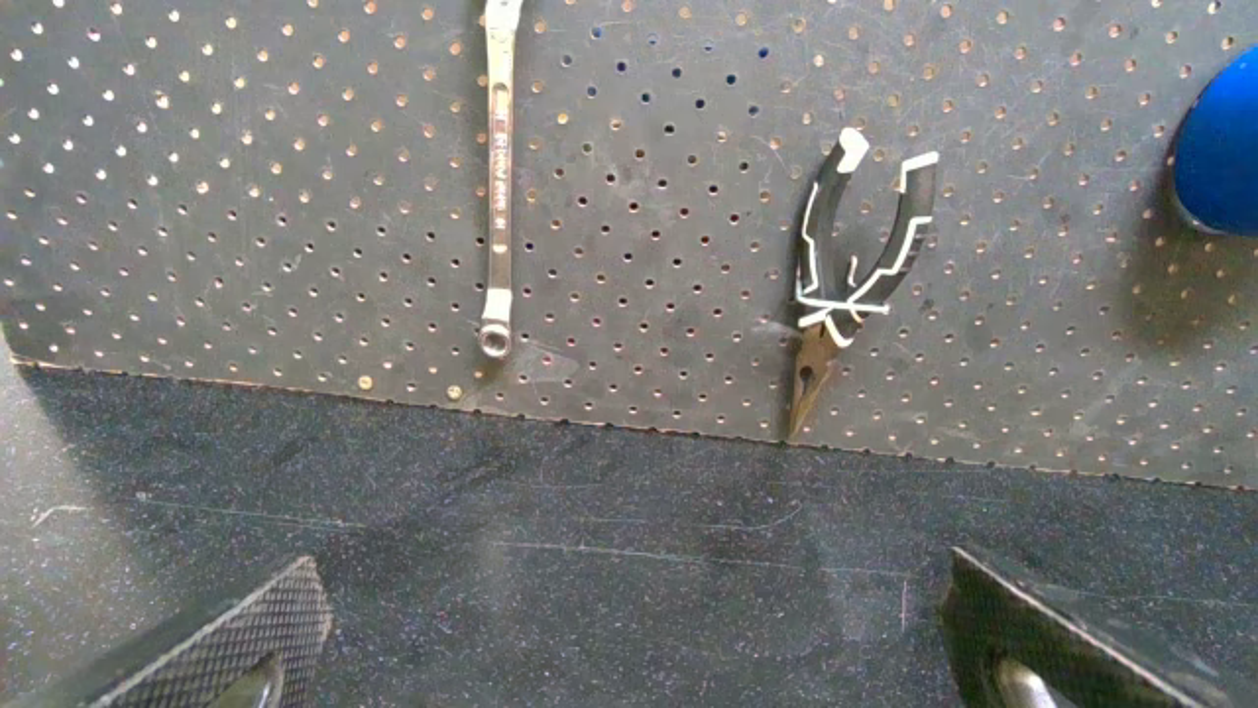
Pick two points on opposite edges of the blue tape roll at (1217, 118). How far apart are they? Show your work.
Real span ≈ 7.4 cm
Edges: (1214, 75), (1214, 233)
Apparent span = 233 - 75 = 158 px
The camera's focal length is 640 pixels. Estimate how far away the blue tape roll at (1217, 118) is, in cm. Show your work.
Distance from the camera = focal length × real span / apparent span = 640 × 7.4 / 158 = 30.0 cm
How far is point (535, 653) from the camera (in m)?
0.250
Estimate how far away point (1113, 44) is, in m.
0.287
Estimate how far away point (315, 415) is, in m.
0.362
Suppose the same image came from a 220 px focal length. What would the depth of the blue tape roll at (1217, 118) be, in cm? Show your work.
Distance from the camera = focal length × real span / apparent span = 220 × 7.4 / 158 = 10.3 cm
